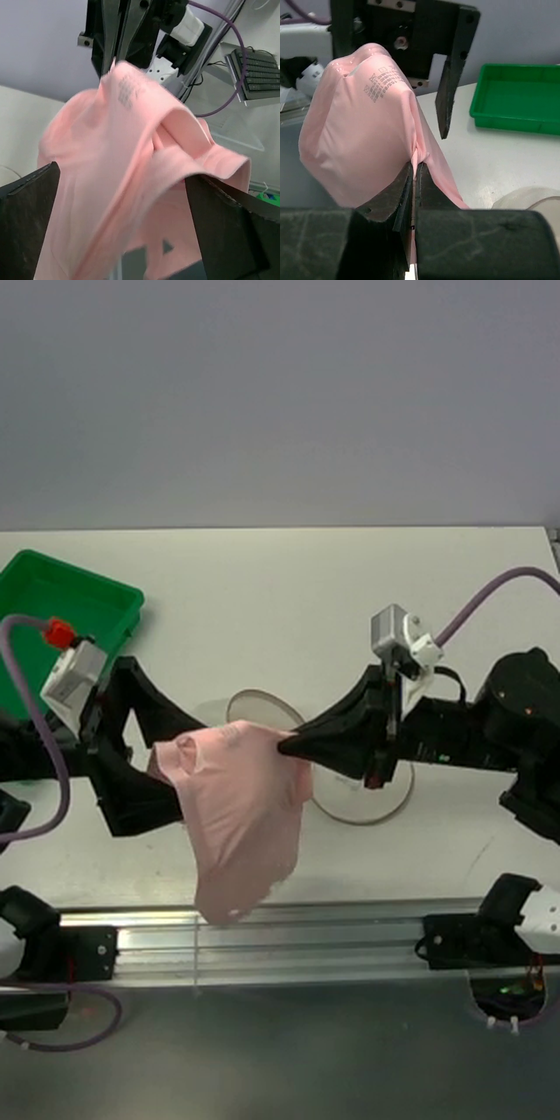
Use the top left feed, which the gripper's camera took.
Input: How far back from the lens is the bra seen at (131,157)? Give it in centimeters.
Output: Looking through the camera, the bra seen at (131,157) is about 11.2 centimeters away.
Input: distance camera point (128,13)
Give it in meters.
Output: The estimated depth of point (128,13) from the camera is 0.182 meters.
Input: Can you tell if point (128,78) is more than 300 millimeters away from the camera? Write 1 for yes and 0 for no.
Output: 0
